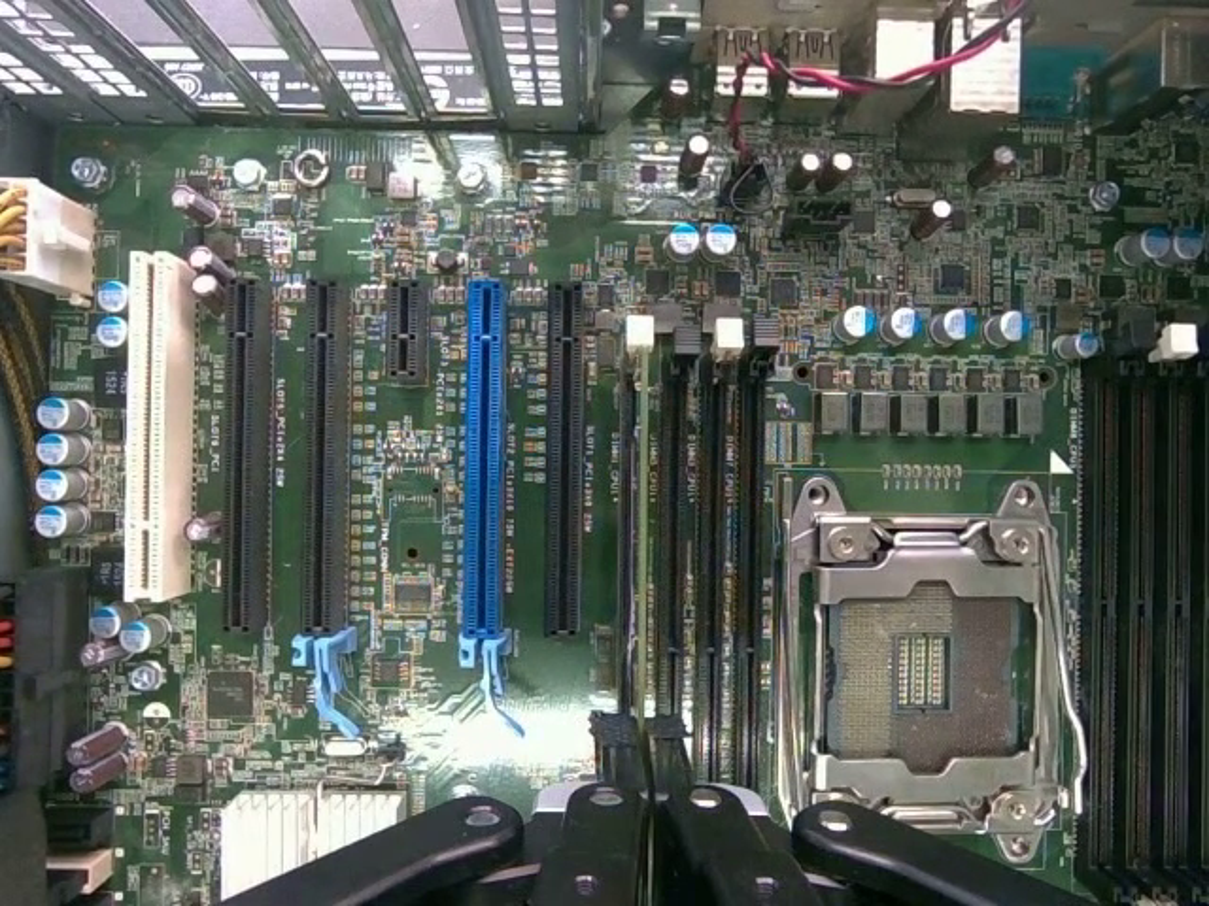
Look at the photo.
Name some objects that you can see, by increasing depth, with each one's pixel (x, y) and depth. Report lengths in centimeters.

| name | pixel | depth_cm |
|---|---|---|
| white PCI slot | [159, 448] | 18.2 |
| cylindrical capacitor | [85, 780] | 18.2 |
| cylindrical capacitor | [187, 201] | 18.4 |
| cylindrical capacitor | [53, 412] | 18.6 |
| cylindrical capacitor | [106, 621] | 18.6 |
| cylindrical capacitor | [805, 168] | 18.8 |
| cylindrical capacitor | [150, 631] | 18.9 |
| black RAM slot | [407, 301] | 19.0 |
| cylindrical capacitor | [682, 242] | 19.0 |
| cylindrical capacitor | [998, 163] | 19.0 |
| cylindrical capacitor | [112, 737] | 19.0 |
| black RAM slot | [248, 421] | 19.1 |
| black expansion slot | [327, 344] | 19.1 |
| cylindrical capacitor | [854, 323] | 19.2 |
| cylindrical capacitor | [900, 325] | 19.2 |
| cylindrical capacitor | [949, 327] | 19.3 |
| cylindrical capacitor | [1005, 329] | 19.3 |
| cylindrical capacitor | [926, 223] | 19.4 |
| black RAM slot | [565, 389] | 19.5 |
| cylindrical capacitor | [1145, 246] | 19.6 |

